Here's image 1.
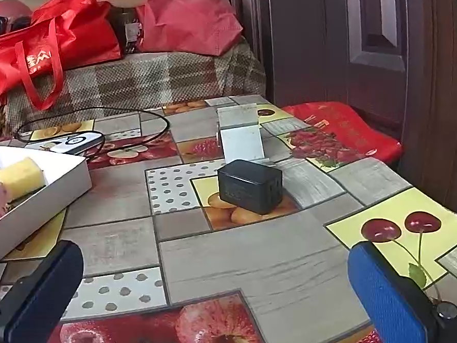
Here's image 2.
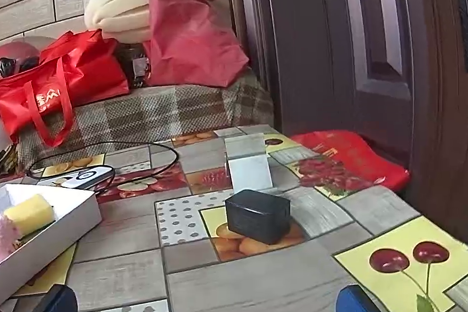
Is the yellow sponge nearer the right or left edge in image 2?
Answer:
left
